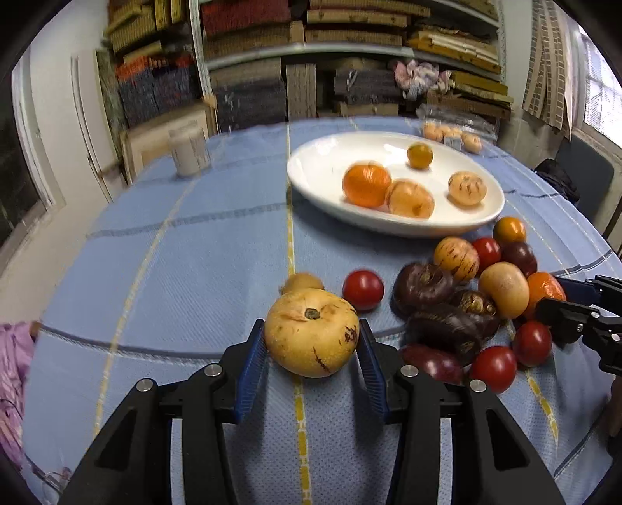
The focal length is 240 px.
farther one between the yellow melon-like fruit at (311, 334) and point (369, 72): Point (369, 72)
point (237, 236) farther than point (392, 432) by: 12.4 cm
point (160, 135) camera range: 98.6 cm
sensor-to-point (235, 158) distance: 39.2 cm
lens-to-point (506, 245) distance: 15.3 cm
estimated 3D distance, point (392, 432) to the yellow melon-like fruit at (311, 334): 7.4 cm
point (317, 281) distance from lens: 15.2 cm
